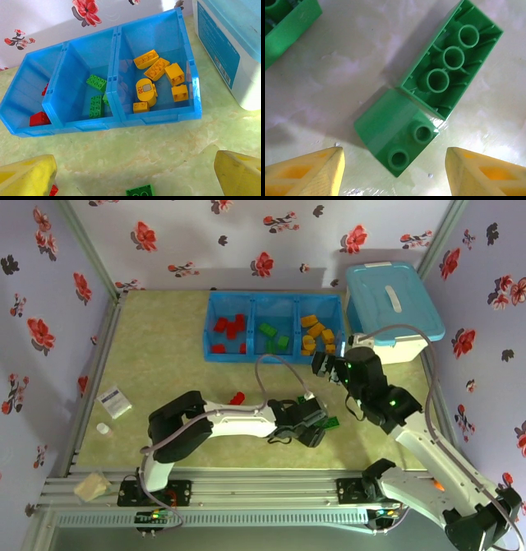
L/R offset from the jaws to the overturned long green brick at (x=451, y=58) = right 33 millimetres
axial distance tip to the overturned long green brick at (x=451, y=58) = 30 millimetres
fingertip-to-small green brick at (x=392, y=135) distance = 15 millimetres
